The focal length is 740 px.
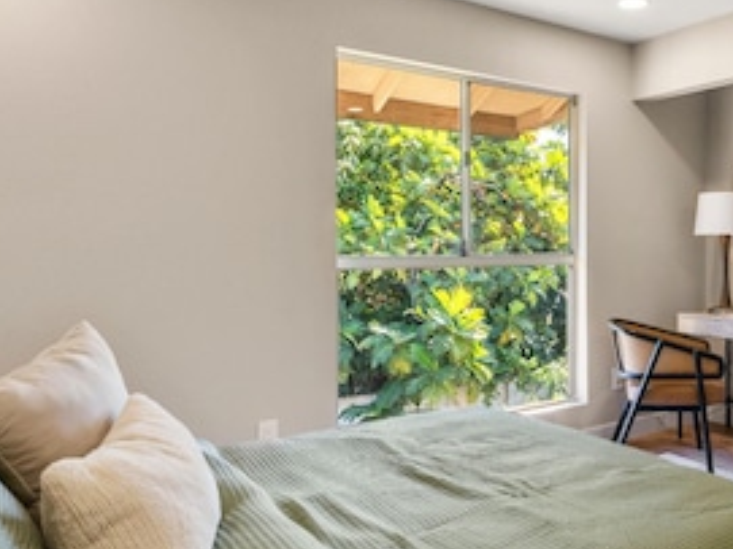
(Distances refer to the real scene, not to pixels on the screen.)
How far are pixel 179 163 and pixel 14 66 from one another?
1.98ft

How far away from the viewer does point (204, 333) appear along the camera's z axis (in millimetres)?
3195

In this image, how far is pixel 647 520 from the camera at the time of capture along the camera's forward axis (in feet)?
4.84

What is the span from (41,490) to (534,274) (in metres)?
3.19

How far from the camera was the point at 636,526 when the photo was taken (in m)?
1.45

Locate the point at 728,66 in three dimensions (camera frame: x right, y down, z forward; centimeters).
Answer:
(193, -112, 357)

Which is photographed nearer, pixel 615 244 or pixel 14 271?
pixel 14 271

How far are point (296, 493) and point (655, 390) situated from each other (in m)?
2.39

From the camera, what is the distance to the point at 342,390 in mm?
3618

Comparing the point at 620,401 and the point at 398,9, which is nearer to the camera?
the point at 398,9

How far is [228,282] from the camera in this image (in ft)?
10.6

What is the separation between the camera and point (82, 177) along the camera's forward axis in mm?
2996

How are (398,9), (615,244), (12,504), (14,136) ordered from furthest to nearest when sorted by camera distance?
(615,244) → (398,9) → (14,136) → (12,504)

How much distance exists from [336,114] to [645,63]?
199cm

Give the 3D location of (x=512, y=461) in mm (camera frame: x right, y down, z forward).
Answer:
(403, 501, 1974)

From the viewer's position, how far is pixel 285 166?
3326 mm

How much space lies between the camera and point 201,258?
10.4ft

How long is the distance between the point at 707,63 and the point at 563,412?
214 centimetres

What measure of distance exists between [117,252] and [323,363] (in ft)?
3.08

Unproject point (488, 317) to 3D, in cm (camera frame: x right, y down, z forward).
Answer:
(68, 23, 398)

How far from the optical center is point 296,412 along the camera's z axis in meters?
3.38

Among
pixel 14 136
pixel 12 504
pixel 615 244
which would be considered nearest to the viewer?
pixel 12 504

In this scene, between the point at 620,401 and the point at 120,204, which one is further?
the point at 620,401
